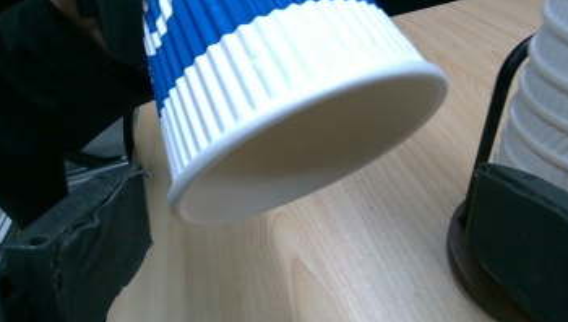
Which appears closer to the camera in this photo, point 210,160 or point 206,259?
point 210,160

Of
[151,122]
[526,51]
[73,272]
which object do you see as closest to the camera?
[73,272]

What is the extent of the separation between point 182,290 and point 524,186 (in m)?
0.215

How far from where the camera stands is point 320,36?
0.067m

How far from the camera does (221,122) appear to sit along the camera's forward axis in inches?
2.60

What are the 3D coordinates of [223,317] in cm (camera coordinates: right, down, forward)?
(-3.7, 9.5, 21.4)

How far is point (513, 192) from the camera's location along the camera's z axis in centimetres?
6.8

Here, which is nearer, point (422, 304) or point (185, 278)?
point (422, 304)

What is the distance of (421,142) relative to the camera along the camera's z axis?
307mm

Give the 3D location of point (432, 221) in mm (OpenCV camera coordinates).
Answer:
(102, 42, 244)

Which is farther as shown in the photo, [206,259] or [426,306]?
[206,259]

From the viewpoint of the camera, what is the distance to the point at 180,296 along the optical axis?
0.229 meters

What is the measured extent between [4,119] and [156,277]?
0.573ft

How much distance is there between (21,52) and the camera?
0.723 ft

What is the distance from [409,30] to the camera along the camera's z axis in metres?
0.480

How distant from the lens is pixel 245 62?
6.8 cm

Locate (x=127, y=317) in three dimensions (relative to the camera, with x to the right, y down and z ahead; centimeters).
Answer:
(-9.9, 9.9, 22.2)

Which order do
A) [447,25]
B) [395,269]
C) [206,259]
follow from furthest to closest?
[447,25], [206,259], [395,269]

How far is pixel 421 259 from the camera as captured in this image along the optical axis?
0.738 ft

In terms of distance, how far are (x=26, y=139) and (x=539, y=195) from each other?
1.100ft

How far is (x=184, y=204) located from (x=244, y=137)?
0.027 metres

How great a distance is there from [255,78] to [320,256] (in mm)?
191
